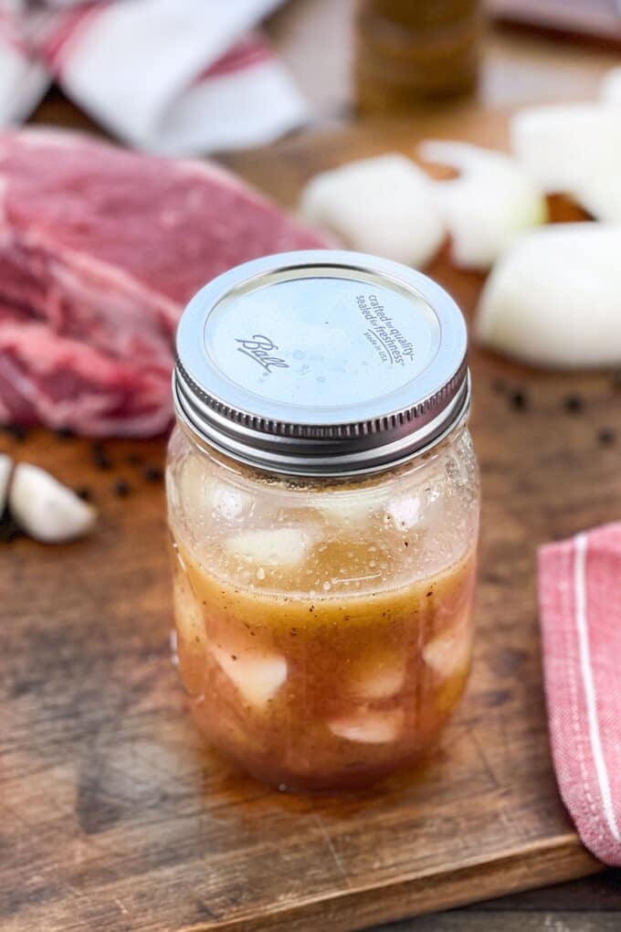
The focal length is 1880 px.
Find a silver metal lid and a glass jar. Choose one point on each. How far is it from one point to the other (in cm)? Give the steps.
Silver metal lid: at (321, 365), depth: about 46.8 cm
Glass jar: at (323, 515), depth: about 47.4 cm
Offset across the image: about 3.8 cm
Depth offset = 47.4 - 46.8 = 0.6 cm
Total distance = sqrt(offset across the image^2 + depth offset^2) = sqrt(3.8^2 + 0.6^2) = 3.8 cm
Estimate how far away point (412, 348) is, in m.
0.474
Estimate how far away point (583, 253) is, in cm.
68.4
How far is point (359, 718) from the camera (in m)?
0.509
